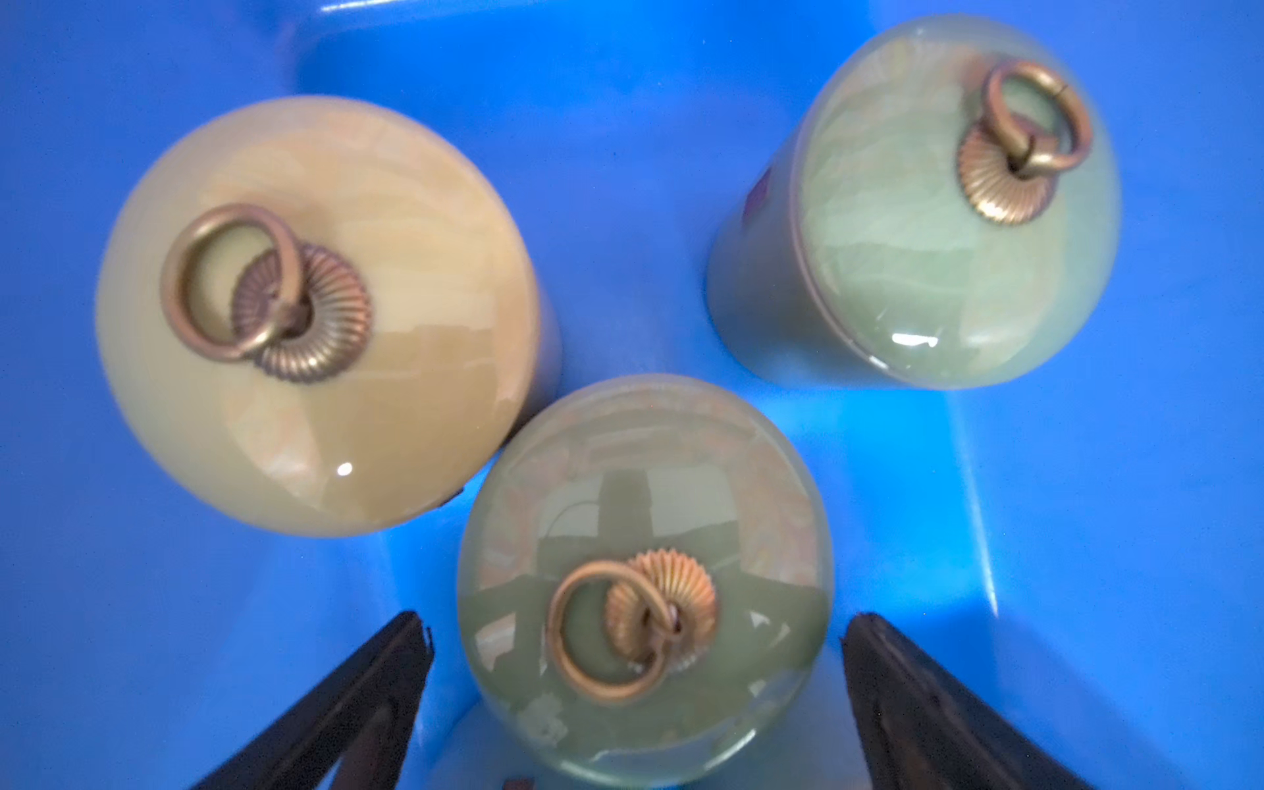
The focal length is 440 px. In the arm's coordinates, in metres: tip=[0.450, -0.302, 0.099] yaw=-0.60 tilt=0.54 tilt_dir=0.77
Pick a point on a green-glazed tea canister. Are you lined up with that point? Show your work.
Green-glazed tea canister: at (642, 580)
Spot straight below the gripper: (634, 638)
Error right in the picture ≈ 0.001 m
Error up in the picture ≈ 0.016 m
Picture right, in the arm's axes = (cos(yaw), sin(yaw)) = (cos(-0.60), sin(-0.60)) = (0.825, -0.565)
Picture up, in the arm's axes = (-sin(yaw), cos(yaw)) = (0.565, 0.825)
Move = error right × picture right + error up × picture up = 0.001 × (0.825, -0.565) + 0.016 × (0.565, 0.825) = (0.010, 0.013) m
Goal = tip + move = (0.450, -0.302) + (0.010, 0.013) = (0.460, -0.289) m
Distance to move = √(0.010² + 0.013²) = 0.016 m
Lined up (within 0.02 m)? 0.016 < 0.02, so yes
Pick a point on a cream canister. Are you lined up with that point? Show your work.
Cream canister: at (313, 314)
Spot straight below the gripper: (634, 638)
Error right in the picture ≈ -0.056 m
Error up in the picture ≈ 0.061 m
Picture right, in the arm's axes = (cos(yaw), sin(yaw)) = (cos(-0.60), sin(-0.60)) = (0.825, -0.565)
Picture up, in the arm's axes = (-sin(yaw), cos(yaw)) = (0.565, 0.825)
Move = error right × picture right + error up × picture up = -0.056 × (0.825, -0.565) + 0.061 × (0.565, 0.825) = (-0.012, 0.082) m
Goal = tip + move = (0.450, -0.302) + (-0.012, 0.082) = (0.438, -0.220) m
Distance to move = √((-0.012)² + 0.082²) = 0.083 m
Lined up (within 0.02 m)? 0.083 ≥ 0.02, so no
